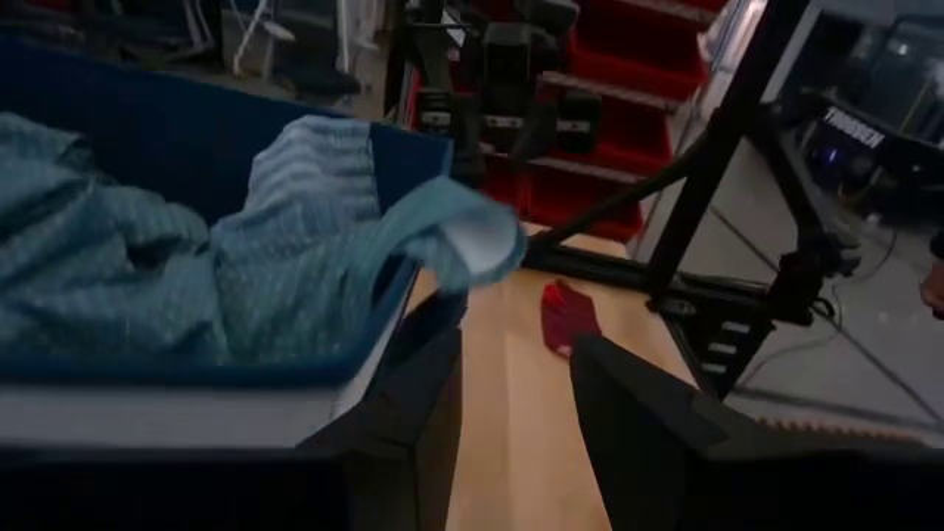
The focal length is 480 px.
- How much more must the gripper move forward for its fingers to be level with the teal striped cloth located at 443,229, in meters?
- roughly 0.095m
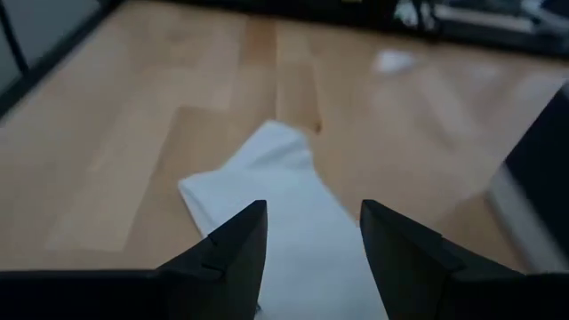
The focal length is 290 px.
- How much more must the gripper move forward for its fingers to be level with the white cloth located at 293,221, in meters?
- roughly 0.075m
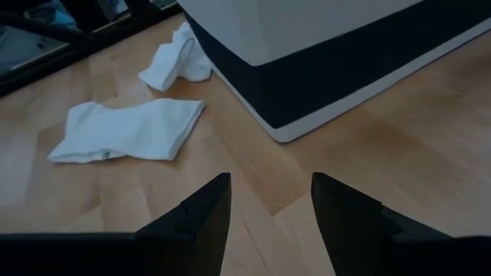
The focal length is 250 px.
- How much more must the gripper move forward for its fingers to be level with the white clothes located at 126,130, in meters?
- roughly 0.190m
